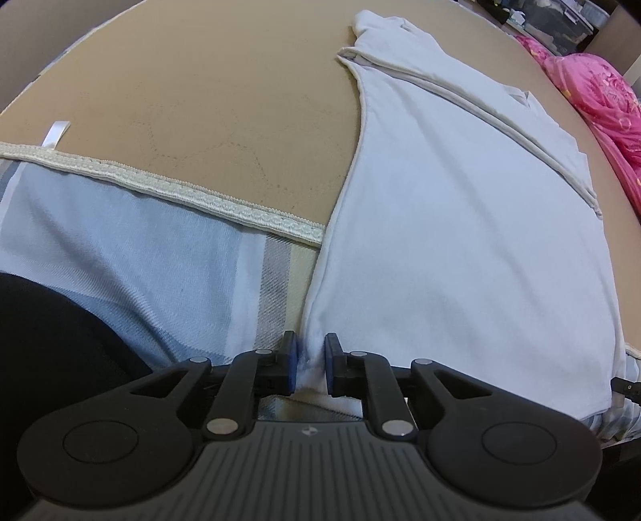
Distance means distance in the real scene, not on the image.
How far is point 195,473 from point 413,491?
42 mm

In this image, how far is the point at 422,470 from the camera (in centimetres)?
4.8

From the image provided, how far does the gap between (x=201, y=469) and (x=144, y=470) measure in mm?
12

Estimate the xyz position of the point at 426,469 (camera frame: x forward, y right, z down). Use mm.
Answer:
(48, 23, 41)

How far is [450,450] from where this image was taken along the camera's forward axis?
5.0 cm

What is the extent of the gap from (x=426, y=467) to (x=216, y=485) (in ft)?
0.137

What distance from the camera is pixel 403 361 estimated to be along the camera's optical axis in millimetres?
159

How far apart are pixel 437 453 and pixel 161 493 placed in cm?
5.6

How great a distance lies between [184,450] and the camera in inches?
1.98

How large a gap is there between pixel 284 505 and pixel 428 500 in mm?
27

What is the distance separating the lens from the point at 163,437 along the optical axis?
2.07 inches

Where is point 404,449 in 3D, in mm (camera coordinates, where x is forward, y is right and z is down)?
(54, 20, 40)

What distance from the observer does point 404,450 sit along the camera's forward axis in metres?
0.054

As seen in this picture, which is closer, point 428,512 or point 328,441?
point 428,512

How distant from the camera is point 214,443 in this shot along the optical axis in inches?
2.15

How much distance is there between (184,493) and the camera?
0.040 m

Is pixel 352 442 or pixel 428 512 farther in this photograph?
pixel 352 442

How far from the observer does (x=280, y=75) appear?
0.228 metres

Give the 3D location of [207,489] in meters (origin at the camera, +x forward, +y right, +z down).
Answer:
(0.042, -0.020, 0.041)

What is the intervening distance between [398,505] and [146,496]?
1.82 inches
